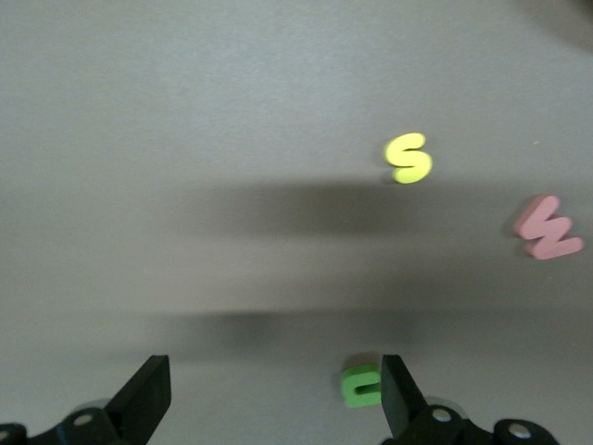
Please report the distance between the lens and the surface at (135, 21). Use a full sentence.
The surface at (135, 21) appears at a camera distance of 17.6 cm.
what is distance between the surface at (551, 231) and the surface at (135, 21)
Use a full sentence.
The direct distance between the surface at (551, 231) and the surface at (135, 21) works out to 23.7 cm.
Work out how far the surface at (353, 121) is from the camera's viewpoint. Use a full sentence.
The depth of the surface at (353, 121) is 18.4 cm.
